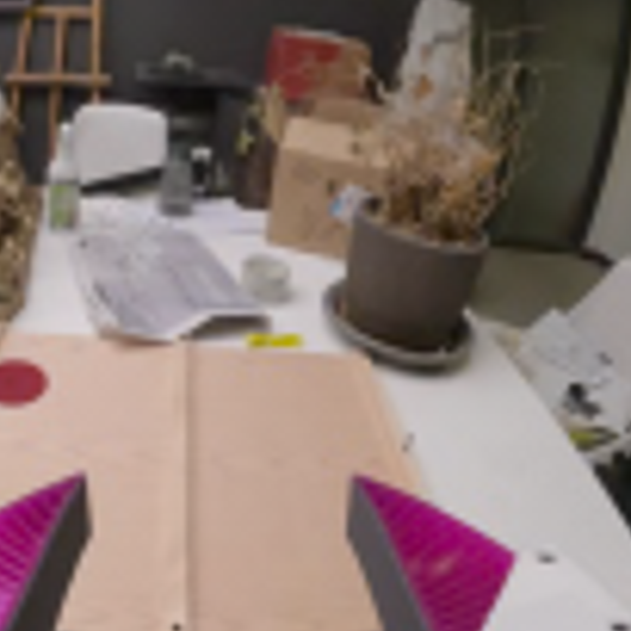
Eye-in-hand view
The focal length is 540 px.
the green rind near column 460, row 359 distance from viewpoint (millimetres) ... no green rind in view
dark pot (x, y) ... column 417, row 275
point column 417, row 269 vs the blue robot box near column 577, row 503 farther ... no blue robot box visible
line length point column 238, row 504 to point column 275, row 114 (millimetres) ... 861
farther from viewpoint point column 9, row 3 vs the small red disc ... point column 9, row 3
